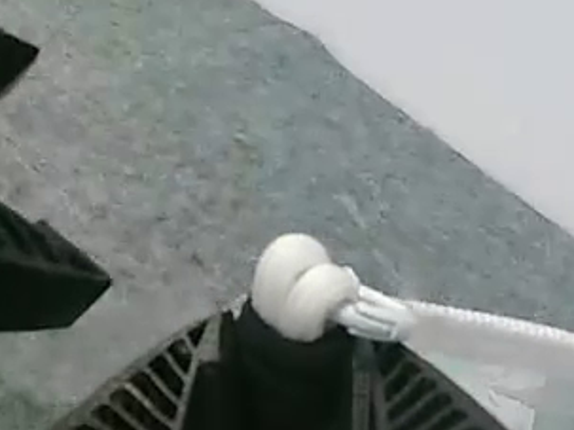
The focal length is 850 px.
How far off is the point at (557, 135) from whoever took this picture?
47.0cm.
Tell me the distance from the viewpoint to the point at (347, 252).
About 40.2cm from the camera.
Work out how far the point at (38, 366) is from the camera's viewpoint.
Its depth is about 30.5cm.
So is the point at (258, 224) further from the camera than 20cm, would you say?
yep
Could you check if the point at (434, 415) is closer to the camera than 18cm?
yep
